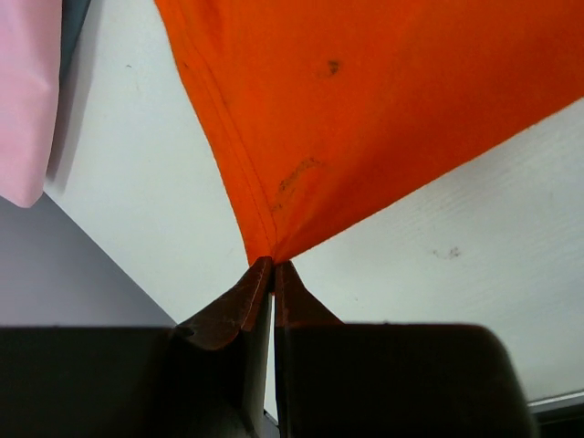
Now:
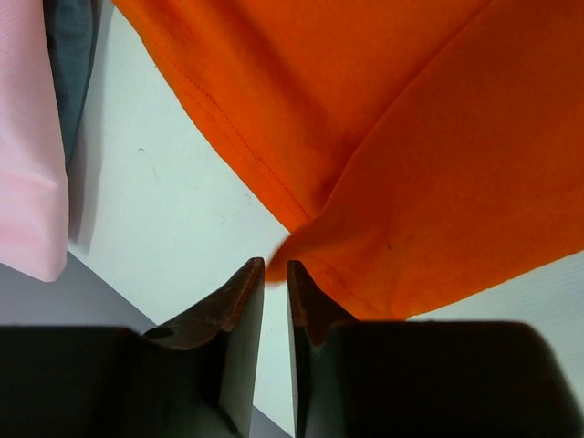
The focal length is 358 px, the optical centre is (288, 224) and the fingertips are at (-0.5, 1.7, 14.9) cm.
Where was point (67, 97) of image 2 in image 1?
[71, 6]
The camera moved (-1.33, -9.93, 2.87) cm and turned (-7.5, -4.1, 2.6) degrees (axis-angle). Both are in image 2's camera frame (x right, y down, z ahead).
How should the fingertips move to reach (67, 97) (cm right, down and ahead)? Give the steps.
Same point in image 1: (71, 6)
Lens distortion: small
With the camera's turn undone = (71, 6) rotated by (7.5, 4.1, -2.6) degrees = (76, -42)
Shift in y = -42 - 97 = -139 px
Pixels from centre = -42 - 224 = -266 px
Depth = (focal length × move down - pixels from centre × move ahead) / shift = (358 × (-9.93) - (-266) × 2.87) / (-139) = (-3554.94 - (-763.42)) / (-139) = -2791.52 / (-139) = 20.1 cm
Right of the camera ≈ -12.6 cm
Down from the camera ≈ -7.3 cm
Offset = (right, down, depth) - fingertips = (-12.6, -7.3, 20.1) - (-0.5, 1.7, 14.9) = (-12.1, -9.0, 5.2) cm
Would closing now pinch that exact spot? no
